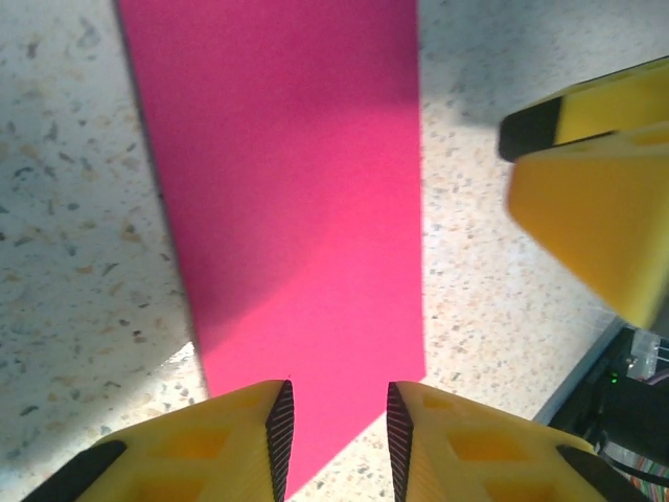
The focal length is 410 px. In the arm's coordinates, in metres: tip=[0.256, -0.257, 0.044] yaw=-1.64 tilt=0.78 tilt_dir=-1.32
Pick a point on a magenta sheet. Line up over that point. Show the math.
Magenta sheet: pixel (279, 104)
Going straight down, the gripper lands at: (255, 345)
Gap right in the picture ≈ 0.010 m
Gap up in the picture ≈ 0.067 m
Picture right, in the arm's axes = (cos(yaw), sin(yaw)) = (cos(-1.64), sin(-1.64)) = (-0.069, -0.998)
Picture up, in the arm's axes = (-sin(yaw), cos(yaw)) = (0.998, -0.069)
Move = gap right × picture right + gap up × picture up = 0.010 × (-0.069, -0.998) + 0.067 × (0.998, -0.069) = (0.066, -0.015) m
New position = tip + move = (0.256, -0.257) + (0.066, -0.015) = (0.322, -0.272) m
Length of the move = √(0.066² + (-0.015)²) = 0.068 m
Lined up to begin with (within 0.02 m)? 0.068 ≥ 0.02, so no
